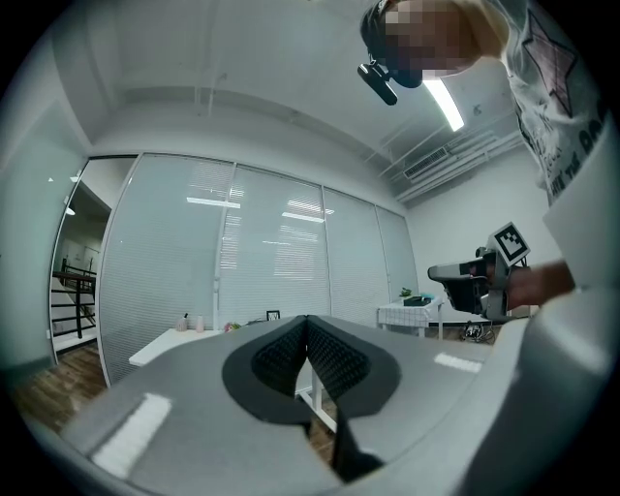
Prompt: How far away from the viewer does point [364, 297] sit?
Response: 1.72 meters

Prompt: Point [321, 284] and point [387, 239]: which one is nearer to the camera?
Response: Point [321, 284]

Prompt: In this picture, how far from the camera is point [300, 139]?
Response: 1.98 meters

Prompt: is the camera less than 5 meters away from point [426, 142]
Return a boolean.
Response: True

Prompt: Along the viewing direction, how far away is point [413, 154]?
Response: 2.59 meters

Prompt: camera to point [316, 208] distance pls
Response: 1.74 meters

